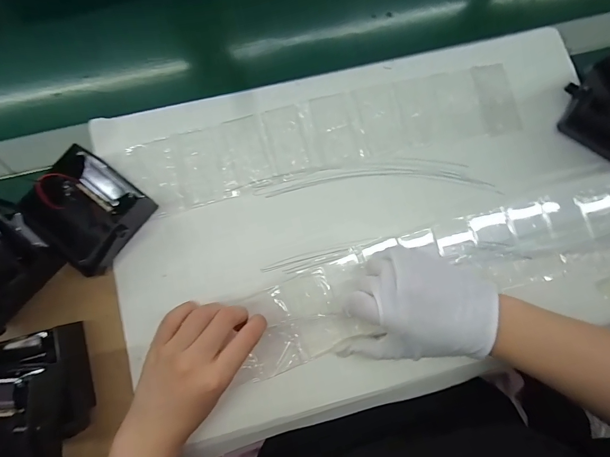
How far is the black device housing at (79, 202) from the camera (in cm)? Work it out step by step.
Edges: (41, 176), (125, 245)
Real size ≈ 10.5 cm
Size in the image = √((125 − 41)² + (245 − 176)²) = 109 px
Focal length ≈ 340 px
Depth = focal length × real size / size in the image = 340 × 10.5 / 109 = 32.8 cm
